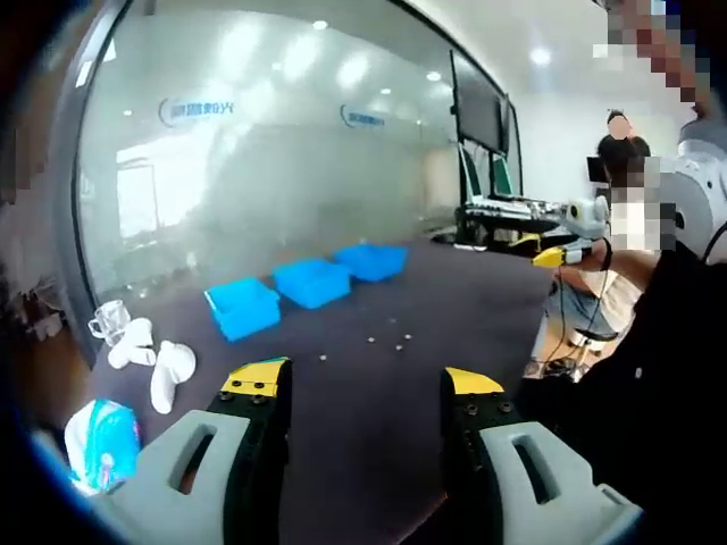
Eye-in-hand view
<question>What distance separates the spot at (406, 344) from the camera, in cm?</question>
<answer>about 34.8 centimeters</answer>
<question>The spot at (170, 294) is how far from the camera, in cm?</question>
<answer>about 51.4 centimeters</answer>
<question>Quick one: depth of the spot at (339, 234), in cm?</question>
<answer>about 88.6 centimeters</answer>
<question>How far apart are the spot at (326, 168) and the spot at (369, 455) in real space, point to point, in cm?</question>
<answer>about 81.8 centimeters</answer>
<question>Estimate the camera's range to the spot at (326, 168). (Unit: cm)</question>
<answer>about 79.1 centimeters</answer>
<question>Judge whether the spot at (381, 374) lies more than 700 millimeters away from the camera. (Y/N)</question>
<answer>N</answer>
